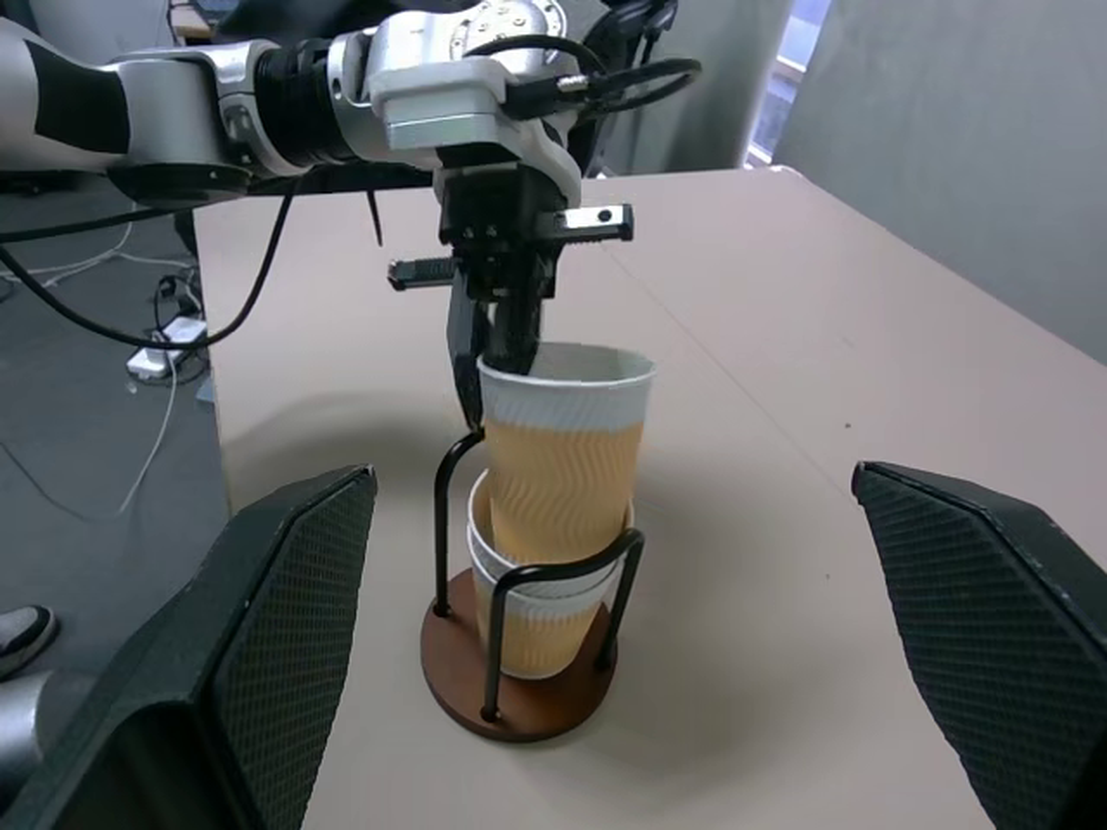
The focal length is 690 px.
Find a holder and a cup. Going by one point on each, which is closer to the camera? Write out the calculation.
Holder: pixel (516, 709), depth ≈ 32.5 cm
Cup: pixel (563, 424), depth ≈ 24.8 cm
Compare the depths: 24.8 < 32.5
Closer to the camera: cup
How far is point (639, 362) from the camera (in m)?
0.277
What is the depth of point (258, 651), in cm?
6.4
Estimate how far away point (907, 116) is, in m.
1.100
